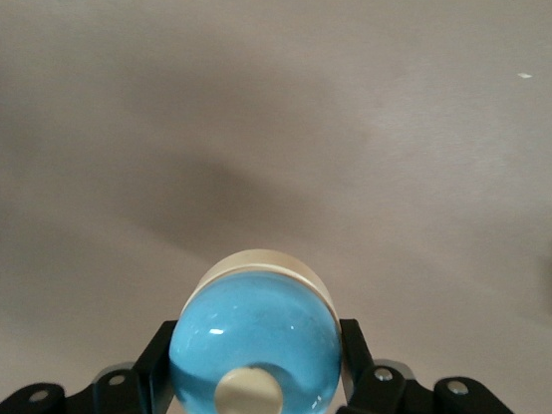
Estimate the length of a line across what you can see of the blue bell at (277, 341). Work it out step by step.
Actual span ≈ 5.5 cm
Endpoints: (171, 341), (339, 341)
Apparent span = 339 − 171 = 168 px
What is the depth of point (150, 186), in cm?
27.4
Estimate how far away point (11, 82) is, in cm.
26.3
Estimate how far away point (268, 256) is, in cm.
14.4
